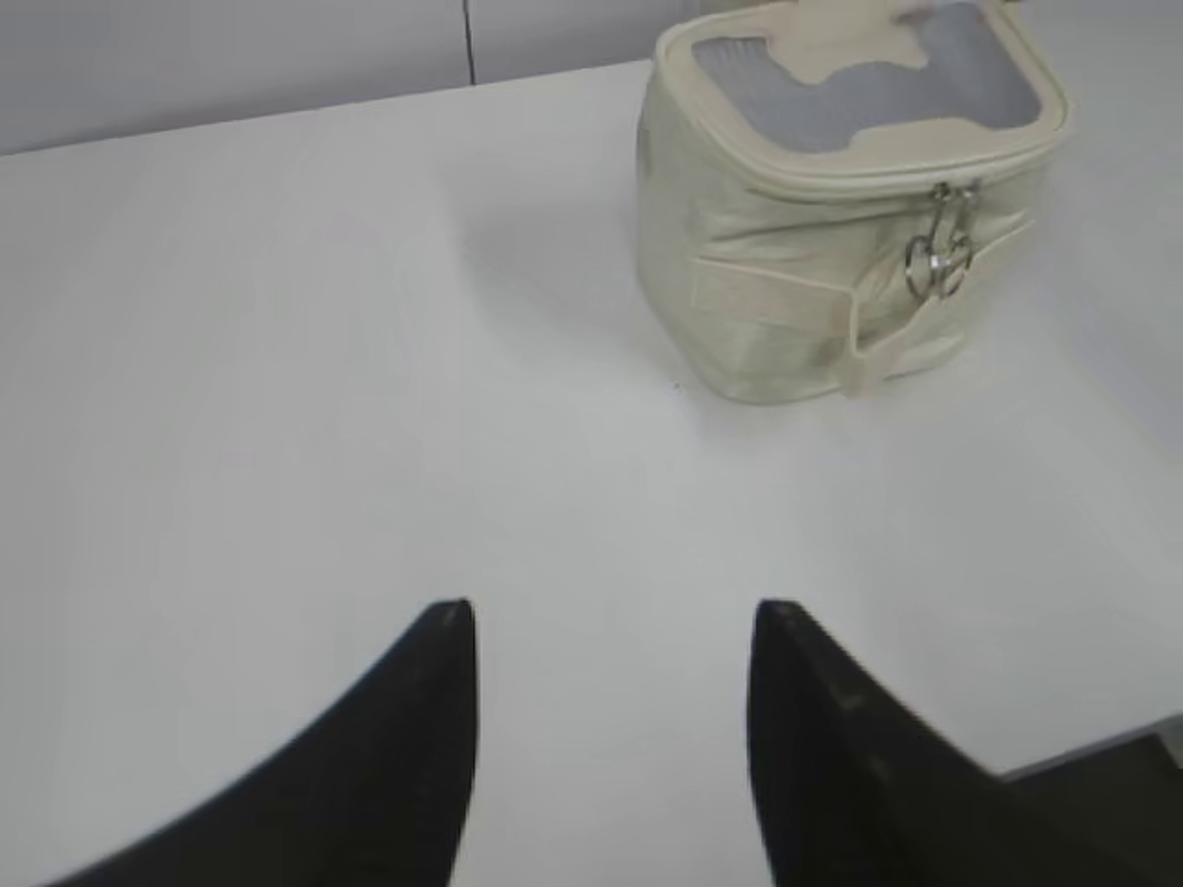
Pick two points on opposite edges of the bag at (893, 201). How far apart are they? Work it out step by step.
True span ≈ 17.3 cm
Opposite edges: (640, 201), (1034, 201)
Span in the image = 1034 - 640 = 394 px
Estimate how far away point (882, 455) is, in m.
0.452
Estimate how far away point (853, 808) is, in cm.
7.8
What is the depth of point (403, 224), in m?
0.566
